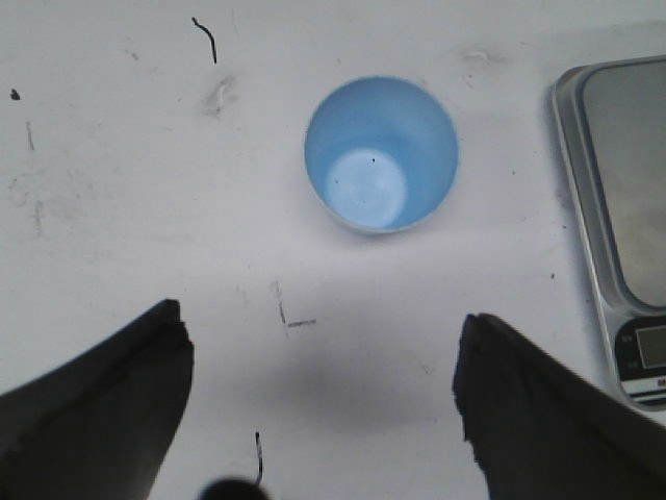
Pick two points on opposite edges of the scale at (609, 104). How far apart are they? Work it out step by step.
Physical size ≈ 17.4 cm
Edges: (609, 63), (609, 364)
Size in pixels = 364 - 63 = 301 px
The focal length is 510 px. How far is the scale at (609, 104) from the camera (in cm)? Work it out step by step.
Distance from the camera = focal length · physical size / size in pixels = 510 · 17.4 / 301 = 29.5 cm
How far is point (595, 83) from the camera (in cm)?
29.9
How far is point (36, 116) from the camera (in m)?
0.324
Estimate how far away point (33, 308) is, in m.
0.304
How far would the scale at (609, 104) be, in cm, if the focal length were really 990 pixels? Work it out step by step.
Distance from the camera = focal length · physical size / size in pixels = 990 · 17.4 / 301 = 57.2 cm
